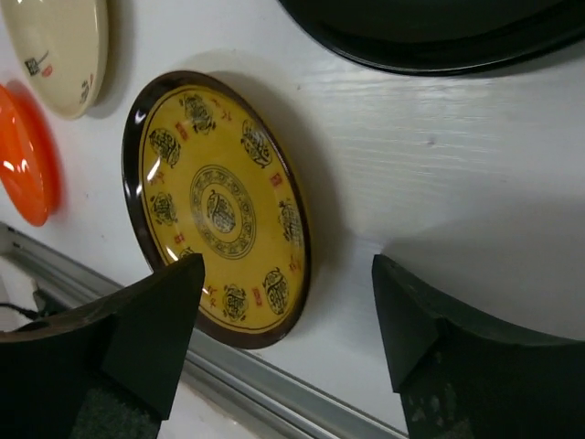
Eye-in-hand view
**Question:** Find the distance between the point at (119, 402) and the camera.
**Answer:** around 8.2 cm

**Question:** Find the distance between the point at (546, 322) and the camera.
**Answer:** around 11.6 cm

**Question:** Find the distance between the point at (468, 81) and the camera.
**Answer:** around 11.0 cm

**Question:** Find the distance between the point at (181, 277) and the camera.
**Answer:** around 12.1 cm

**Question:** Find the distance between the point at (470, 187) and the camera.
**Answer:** around 11.9 cm

